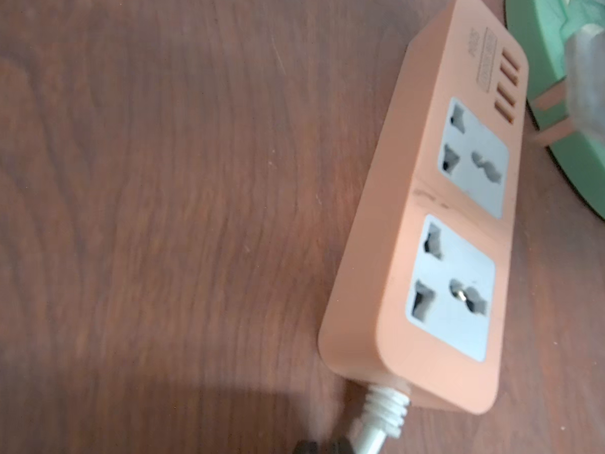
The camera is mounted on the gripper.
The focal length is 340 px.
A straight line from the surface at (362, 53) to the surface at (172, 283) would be 114 mm long.
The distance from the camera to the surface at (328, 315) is 104 mm.
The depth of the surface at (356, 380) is 101 mm.
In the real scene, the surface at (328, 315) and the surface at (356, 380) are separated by 20 mm, point to point.
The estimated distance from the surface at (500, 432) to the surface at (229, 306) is 123 mm.
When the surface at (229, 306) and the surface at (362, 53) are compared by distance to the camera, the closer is the surface at (229, 306).
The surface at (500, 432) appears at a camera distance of 130 mm.
